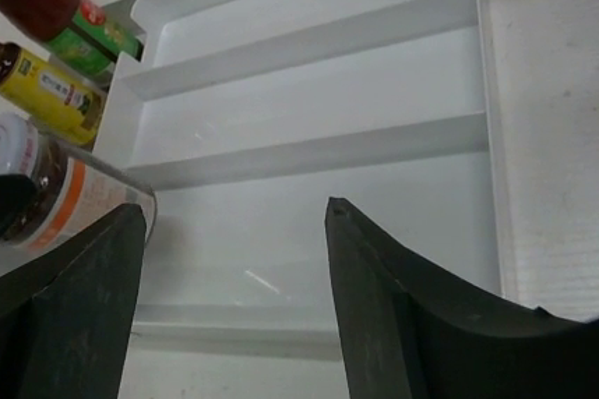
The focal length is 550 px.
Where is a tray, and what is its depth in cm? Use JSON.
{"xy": [310, 70], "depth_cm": 36.7}
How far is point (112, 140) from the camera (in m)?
0.407
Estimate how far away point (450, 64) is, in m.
0.313
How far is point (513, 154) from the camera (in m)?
0.274
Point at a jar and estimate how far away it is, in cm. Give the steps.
Position in the image: (80, 189)
Edges: (26, 250), (80, 149)
Size in pixels = √((80 − 26)² + (250 − 149)²) = 115 px
Real size ≈ 5.6 cm
Depth = focal length × real size ÷ size in pixels = 550 × 5.6 ÷ 115 = 26.8 cm
